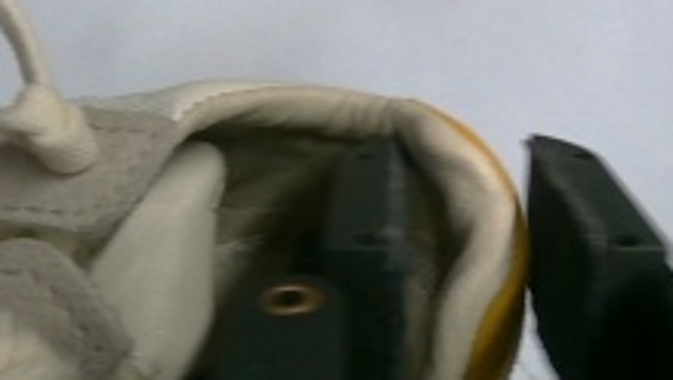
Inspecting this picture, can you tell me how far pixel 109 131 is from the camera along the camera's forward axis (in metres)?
0.097

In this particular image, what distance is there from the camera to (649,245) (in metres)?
0.072

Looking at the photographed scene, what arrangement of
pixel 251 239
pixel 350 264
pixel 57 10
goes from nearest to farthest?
pixel 350 264 < pixel 251 239 < pixel 57 10

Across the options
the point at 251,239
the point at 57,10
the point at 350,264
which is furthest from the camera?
the point at 57,10

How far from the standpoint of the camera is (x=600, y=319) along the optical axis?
7.3cm

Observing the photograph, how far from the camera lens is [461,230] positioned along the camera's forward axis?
94mm

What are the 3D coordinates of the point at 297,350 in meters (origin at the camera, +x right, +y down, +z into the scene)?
(-0.003, 0.015, 0.064)

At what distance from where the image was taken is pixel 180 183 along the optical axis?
0.099 m

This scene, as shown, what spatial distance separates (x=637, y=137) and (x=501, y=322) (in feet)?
0.406

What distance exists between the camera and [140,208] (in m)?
0.095

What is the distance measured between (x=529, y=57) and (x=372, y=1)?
0.164 feet

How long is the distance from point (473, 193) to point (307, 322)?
37mm

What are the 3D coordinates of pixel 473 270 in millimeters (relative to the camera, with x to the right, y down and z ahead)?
(19, 11, 89)

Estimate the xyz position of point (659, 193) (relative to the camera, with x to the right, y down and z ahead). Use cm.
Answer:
(9.1, 0.1, 18.1)

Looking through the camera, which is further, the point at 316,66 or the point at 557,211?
the point at 316,66

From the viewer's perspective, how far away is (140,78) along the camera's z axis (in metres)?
0.171

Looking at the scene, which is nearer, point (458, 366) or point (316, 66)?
point (458, 366)

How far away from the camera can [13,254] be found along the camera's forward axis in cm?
8.8

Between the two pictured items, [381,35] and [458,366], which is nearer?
[458,366]

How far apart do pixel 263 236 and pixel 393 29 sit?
3.68 inches

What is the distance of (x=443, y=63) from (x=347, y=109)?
0.087 m

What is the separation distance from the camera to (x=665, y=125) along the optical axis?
192 millimetres

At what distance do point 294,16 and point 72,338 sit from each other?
0.123m
